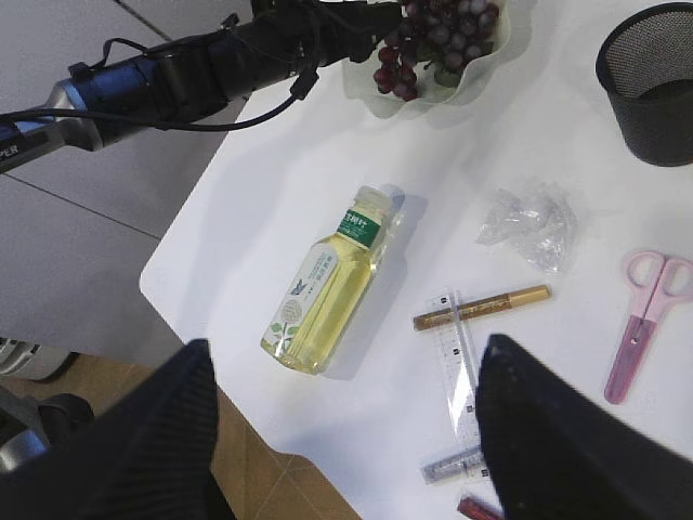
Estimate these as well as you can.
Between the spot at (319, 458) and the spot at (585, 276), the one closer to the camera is the spot at (585, 276).
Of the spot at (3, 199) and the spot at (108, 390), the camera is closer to the spot at (3, 199).
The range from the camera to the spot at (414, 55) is 0.580 m.
